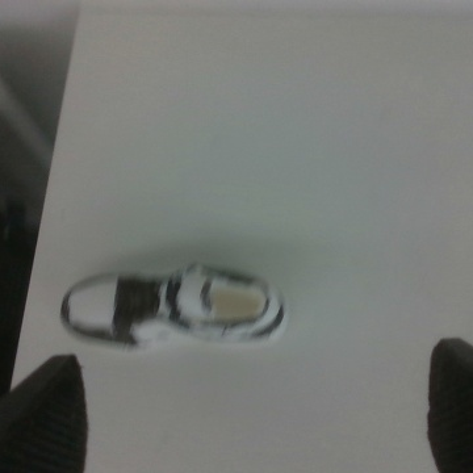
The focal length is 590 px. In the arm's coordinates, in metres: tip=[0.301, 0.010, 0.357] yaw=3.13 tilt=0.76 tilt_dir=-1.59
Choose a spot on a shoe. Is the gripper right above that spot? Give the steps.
Shoe: pixel (220, 304)
Going straight down, the gripper lands at: (254, 462)
Error right in the picture ≈ -0.020 m
Error up in the picture ≈ 0.098 m
Picture right, in the arm's axes = (cos(yaw), sin(yaw)) = (cos(3.13), sin(3.13)) = (-1.000, 0.012)
Picture up, in the arm's axes = (-sin(yaw), cos(yaw)) = (-0.012, -1.000)
Move = error right × picture right + error up × picture up = -0.020 × (-1.000, 0.012) + 0.098 × (-0.012, -1.000) = (0.019, -0.098) m
New position = tip + move = (0.301, 0.010) + (0.019, -0.098) = (0.320, -0.088) m
Distance to move = √(0.019² + (-0.098)²) = 0.100 m
Lined up (within 0.02 m)? 0.100 ≥ 0.02, so no
